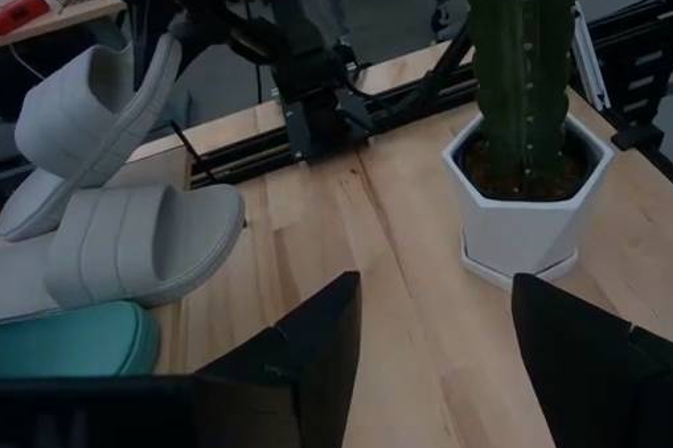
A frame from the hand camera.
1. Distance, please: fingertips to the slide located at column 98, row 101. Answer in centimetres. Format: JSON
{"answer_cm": 33.8}
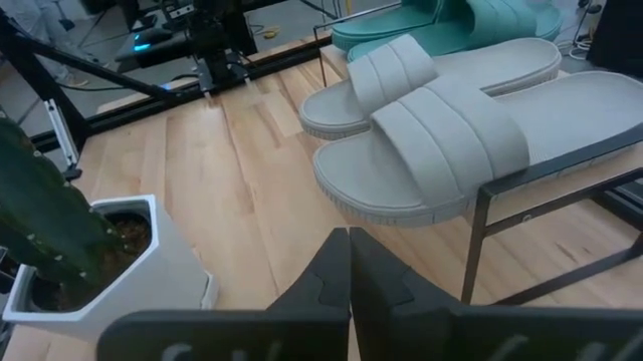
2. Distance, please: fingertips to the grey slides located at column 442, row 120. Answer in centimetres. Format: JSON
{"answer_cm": 14.1}
